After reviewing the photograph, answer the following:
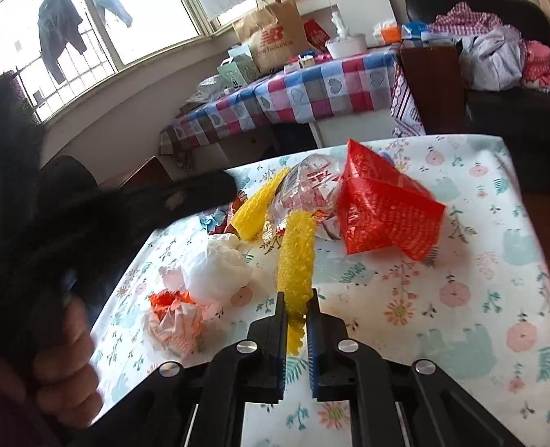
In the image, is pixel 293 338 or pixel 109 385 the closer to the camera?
pixel 293 338

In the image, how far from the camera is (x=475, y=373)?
0.303 ft

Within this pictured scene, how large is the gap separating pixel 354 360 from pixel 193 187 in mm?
93

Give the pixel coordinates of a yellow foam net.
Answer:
(297, 250)

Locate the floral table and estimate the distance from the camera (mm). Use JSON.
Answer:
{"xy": [479, 332], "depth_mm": 109}

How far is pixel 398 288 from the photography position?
16.4 cm

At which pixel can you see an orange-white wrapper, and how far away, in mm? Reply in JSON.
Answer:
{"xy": [176, 315], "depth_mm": 188}

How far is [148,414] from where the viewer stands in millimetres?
47

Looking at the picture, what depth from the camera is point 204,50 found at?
4.736 ft

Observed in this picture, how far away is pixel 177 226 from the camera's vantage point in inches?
14.95

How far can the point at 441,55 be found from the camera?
48.2 cm

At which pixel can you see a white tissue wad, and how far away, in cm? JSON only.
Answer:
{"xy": [217, 266], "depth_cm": 20.6}

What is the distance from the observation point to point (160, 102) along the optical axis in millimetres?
1296

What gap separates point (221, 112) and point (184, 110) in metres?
0.463

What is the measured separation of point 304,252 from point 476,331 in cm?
12.5

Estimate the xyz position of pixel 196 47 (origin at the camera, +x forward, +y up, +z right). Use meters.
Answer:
(1.382, 1.228, -0.574)

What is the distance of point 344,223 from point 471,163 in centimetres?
17.6

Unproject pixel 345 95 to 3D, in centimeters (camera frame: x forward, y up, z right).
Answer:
(77.2, 44.7, 23.7)

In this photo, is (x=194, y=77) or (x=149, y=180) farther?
(x=194, y=77)

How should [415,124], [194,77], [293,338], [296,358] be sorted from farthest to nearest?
1. [194,77]
2. [415,124]
3. [296,358]
4. [293,338]

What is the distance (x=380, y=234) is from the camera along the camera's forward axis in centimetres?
16.3
